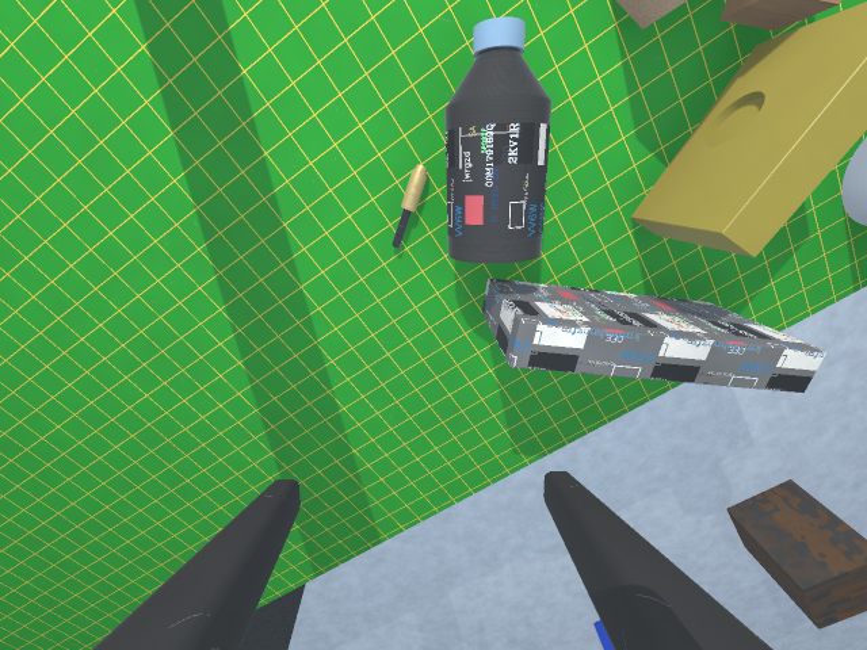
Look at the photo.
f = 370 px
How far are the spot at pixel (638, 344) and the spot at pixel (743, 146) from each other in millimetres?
134
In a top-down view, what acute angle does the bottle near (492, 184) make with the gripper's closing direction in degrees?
88
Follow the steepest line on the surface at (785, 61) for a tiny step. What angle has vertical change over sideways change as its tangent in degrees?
90
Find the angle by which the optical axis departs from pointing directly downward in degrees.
22
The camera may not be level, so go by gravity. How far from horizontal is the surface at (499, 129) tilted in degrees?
9
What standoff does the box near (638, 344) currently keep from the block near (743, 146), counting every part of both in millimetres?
50
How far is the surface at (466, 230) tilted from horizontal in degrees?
45
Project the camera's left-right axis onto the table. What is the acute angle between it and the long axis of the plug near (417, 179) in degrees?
69
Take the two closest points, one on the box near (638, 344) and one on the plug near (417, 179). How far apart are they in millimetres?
76
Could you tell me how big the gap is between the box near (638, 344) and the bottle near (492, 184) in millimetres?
26
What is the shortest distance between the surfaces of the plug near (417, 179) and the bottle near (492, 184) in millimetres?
19
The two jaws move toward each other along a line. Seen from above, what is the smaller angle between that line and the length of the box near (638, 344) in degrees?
7
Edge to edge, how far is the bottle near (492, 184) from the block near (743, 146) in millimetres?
83
